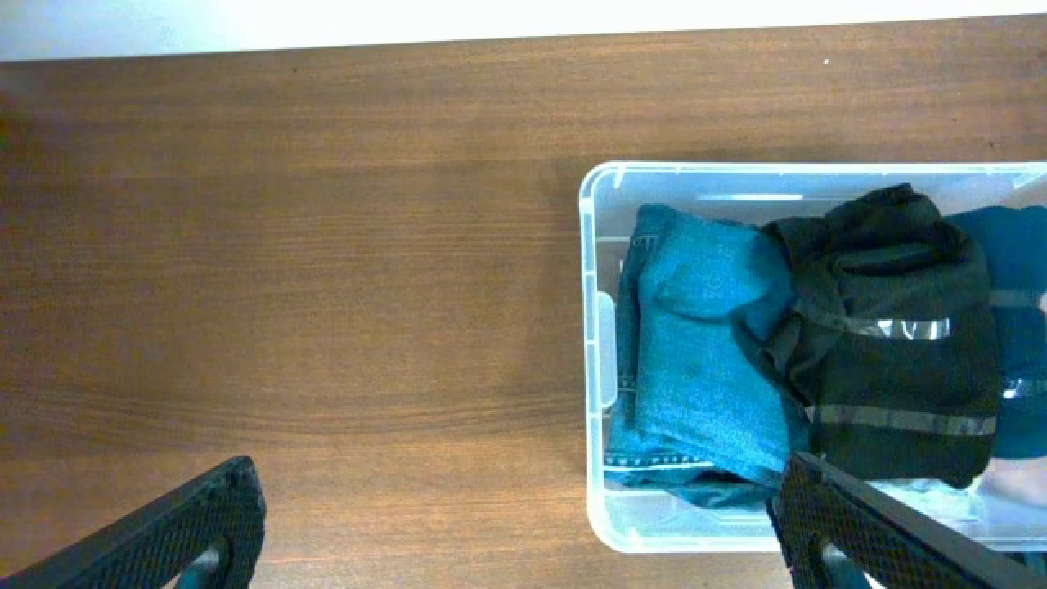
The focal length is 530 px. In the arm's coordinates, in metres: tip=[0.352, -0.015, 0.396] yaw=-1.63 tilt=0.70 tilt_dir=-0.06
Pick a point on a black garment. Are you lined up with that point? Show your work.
Black garment: at (889, 264)
Where the gripper would land if it went straight down: (523, 439)
Error right in the image ≈ 0.258 m
Error up in the image ≈ 0.124 m
Image right, in the arm's axes = (cos(yaw), sin(yaw)) = (cos(-1.63), sin(-1.63)) = (-0.059, -0.998)
Image up, in the arm's axes = (-sin(yaw), cos(yaw)) = (0.998, -0.059)
Move = error right · image right + error up · image up = 0.258 · (-0.059, -0.998) + 0.124 · (0.998, -0.059) = (0.109, -0.265) m
Goal = tip + move = (0.352, -0.015) + (0.109, -0.265) = (0.461, -0.280) m
Distance to move = √(0.109² + (-0.265)²) = 0.287 m
Lined up (within 0.02 m)? 0.287 ≥ 0.02, so no
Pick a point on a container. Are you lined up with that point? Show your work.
Container: at (750, 193)
Where the gripper would land if it went straight down: (523, 439)
Error right in the image ≈ 0.185 m
Error up in the image ≈ 0.199 m
Image right, in the arm's axes = (cos(yaw), sin(yaw)) = (cos(-1.63), sin(-1.63)) = (-0.059, -0.998)
Image up, in the arm's axes = (-sin(yaw), cos(yaw)) = (0.998, -0.059)
Move = error right · image right + error up · image up = 0.185 · (-0.059, -0.998) + 0.199 · (0.998, -0.059) = (0.188, -0.196) m
Goal = tip + move = (0.352, -0.015) + (0.188, -0.196) = (0.540, -0.211) m
Distance to move = √(0.188² + (-0.196)²) = 0.272 m
Lined up (within 0.02 m)? 0.272 ≥ 0.02, so no
